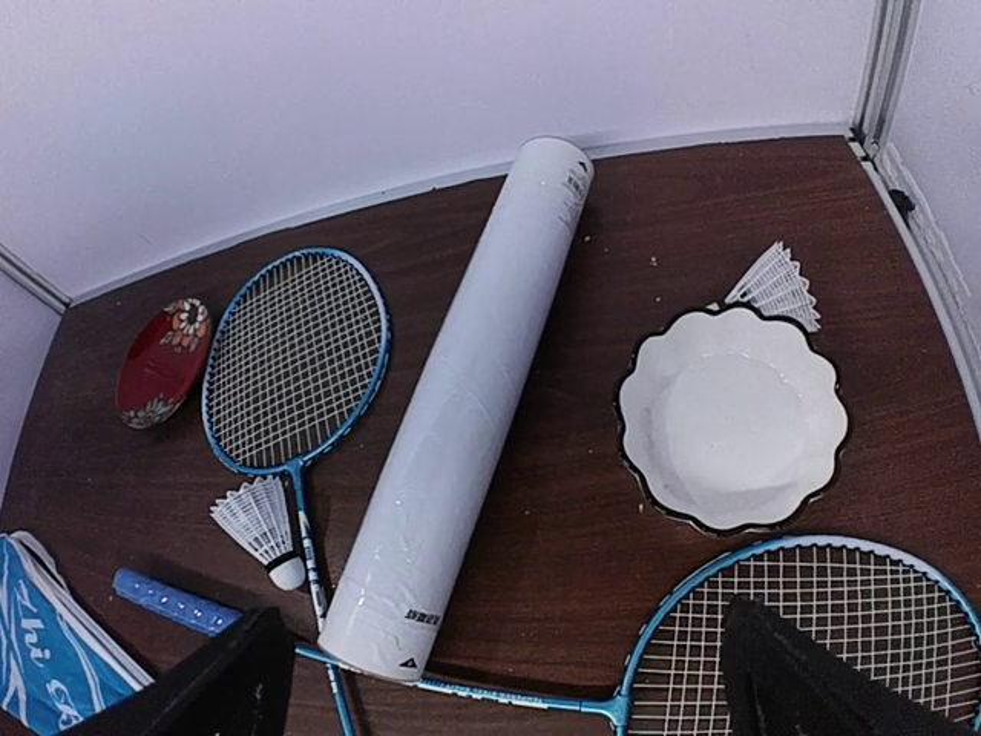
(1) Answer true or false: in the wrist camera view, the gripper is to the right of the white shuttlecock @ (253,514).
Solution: true
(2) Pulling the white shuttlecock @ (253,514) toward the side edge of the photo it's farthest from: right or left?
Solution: right
